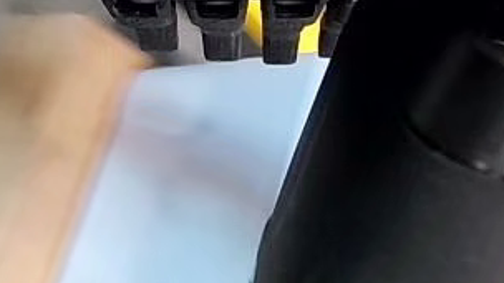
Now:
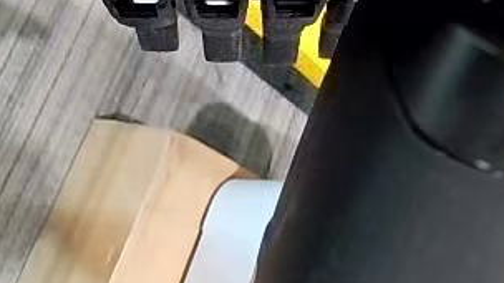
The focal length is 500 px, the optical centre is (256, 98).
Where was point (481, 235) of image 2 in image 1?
on the gripper
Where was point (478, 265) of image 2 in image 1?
on the gripper
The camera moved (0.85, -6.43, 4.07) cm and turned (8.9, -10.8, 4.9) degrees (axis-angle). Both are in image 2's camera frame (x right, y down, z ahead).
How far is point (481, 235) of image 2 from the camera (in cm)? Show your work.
Same point in image 1: it moves with the camera, so can't triangulate
Depth by eye ≈ 6.9 cm
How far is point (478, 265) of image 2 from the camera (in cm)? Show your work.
Same point in image 1: it moves with the camera, so can't triangulate
Depth by eye ≈ 7.1 cm
